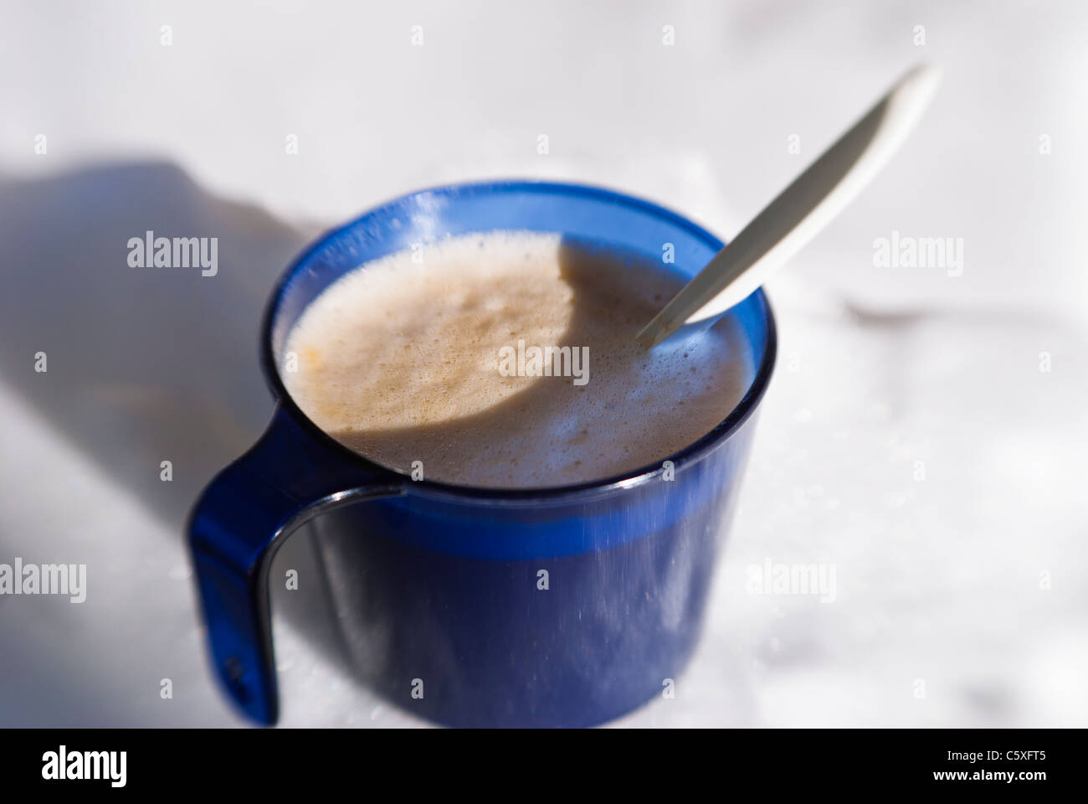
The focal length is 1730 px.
width check, the blue glass cup vs 7.4 inches: is it wider
Answer yes or no. No.
From the image, estimate how long the mug rim really is. Round it. Spell it out. Four inches.
Distance from the spoon located at <798, 208> to the blue glass cup located at <471, 547>? Round it. Spell it out. Three inches.
